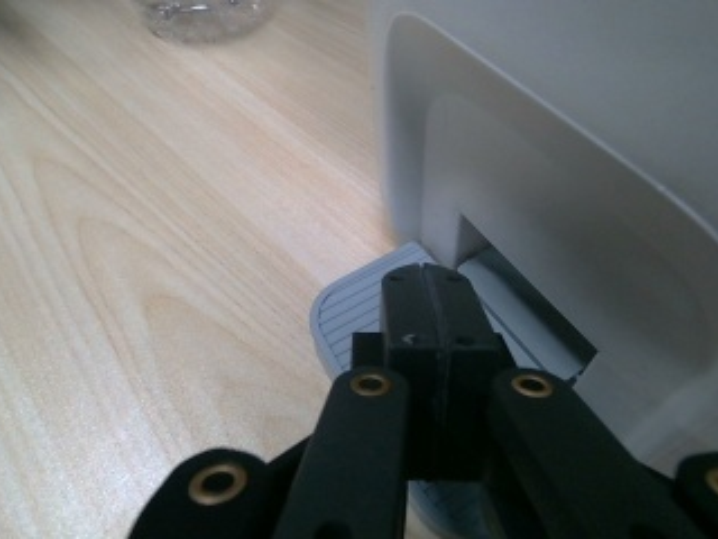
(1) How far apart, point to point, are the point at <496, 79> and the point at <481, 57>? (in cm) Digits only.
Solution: 0.4
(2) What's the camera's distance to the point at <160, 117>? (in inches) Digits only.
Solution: 7.3
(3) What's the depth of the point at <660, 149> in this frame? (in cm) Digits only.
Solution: 4.7
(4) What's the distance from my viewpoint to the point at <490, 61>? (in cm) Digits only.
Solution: 6.3
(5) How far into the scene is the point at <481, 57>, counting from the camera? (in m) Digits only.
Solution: 0.064
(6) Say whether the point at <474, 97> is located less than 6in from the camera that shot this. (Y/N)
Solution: Y
